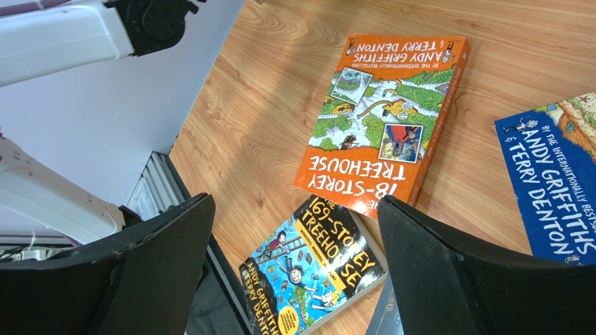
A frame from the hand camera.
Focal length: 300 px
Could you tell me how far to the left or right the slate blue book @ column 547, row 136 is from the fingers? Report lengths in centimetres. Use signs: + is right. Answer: 19.5
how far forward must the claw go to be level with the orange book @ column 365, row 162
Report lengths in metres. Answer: 0.123
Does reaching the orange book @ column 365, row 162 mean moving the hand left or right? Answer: right
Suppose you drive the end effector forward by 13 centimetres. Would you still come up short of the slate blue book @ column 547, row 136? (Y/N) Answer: N.
